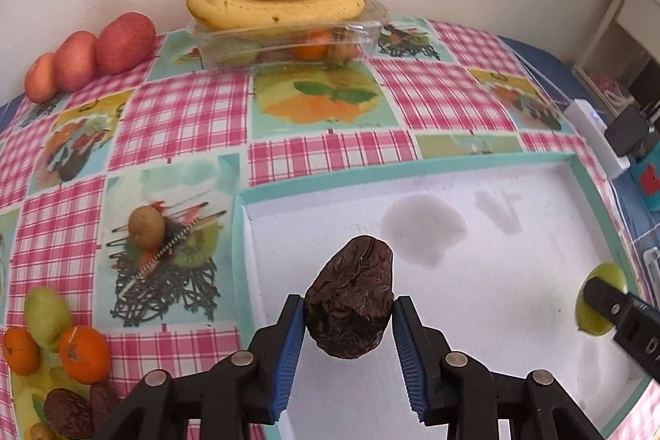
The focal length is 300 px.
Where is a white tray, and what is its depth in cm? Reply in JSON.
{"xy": [509, 319], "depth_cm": 16.3}
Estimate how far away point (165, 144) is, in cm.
18.9
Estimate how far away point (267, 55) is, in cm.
23.4
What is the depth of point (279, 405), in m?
0.066
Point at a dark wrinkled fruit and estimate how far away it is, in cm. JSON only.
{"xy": [350, 295], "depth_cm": 10.8}
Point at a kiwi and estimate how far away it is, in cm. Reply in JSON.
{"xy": [147, 226], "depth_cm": 14.4}
